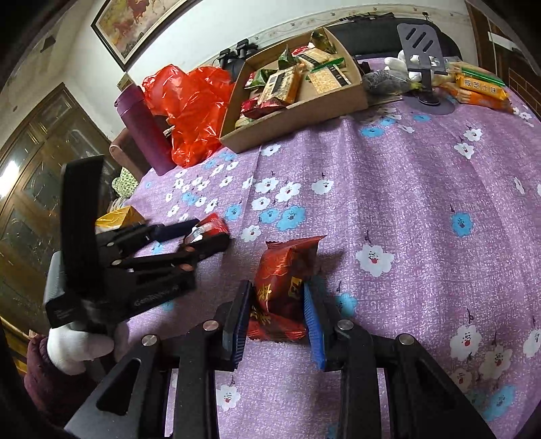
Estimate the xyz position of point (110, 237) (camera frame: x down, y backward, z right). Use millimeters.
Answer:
(5, -157, -162)

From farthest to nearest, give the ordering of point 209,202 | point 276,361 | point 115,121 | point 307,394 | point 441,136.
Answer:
point 115,121
point 209,202
point 441,136
point 276,361
point 307,394

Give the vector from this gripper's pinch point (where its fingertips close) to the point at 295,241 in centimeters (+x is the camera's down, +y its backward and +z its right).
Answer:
(-3.1, 0.2, 1.1)

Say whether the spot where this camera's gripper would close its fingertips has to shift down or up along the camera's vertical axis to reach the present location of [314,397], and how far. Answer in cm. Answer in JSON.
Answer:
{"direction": "down", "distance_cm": 6.4}

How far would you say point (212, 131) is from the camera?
0.317 m

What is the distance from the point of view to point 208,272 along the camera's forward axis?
18.9 centimetres

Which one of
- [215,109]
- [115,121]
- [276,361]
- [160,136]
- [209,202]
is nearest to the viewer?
[276,361]

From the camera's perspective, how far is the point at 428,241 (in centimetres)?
11.0

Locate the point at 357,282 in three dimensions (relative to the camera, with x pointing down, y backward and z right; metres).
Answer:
(0.032, -0.123, 0.052)

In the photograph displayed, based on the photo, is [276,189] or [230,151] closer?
[276,189]

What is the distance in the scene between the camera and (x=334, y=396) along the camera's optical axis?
3.56 inches

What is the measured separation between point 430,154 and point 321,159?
0.113 meters

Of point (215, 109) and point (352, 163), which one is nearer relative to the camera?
point (352, 163)

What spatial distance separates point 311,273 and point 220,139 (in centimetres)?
22.6

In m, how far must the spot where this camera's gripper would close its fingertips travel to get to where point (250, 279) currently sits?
0.042

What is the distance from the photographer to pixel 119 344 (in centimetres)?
13.0

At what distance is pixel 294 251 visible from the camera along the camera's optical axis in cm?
11.9

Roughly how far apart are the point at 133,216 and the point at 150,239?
16.2 centimetres

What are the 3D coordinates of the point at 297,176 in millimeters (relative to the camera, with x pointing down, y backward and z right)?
(-56, -203, 21)

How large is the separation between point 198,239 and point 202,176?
14.9cm

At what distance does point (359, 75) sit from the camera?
0.170 metres

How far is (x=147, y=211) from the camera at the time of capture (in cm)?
33.6

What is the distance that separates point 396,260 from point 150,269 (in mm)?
173

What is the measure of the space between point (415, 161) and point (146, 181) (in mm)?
531

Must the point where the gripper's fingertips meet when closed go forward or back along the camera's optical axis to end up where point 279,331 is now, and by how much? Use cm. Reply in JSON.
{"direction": "back", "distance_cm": 2.0}

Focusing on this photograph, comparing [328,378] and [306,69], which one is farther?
[306,69]

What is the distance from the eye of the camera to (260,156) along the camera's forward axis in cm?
25.2
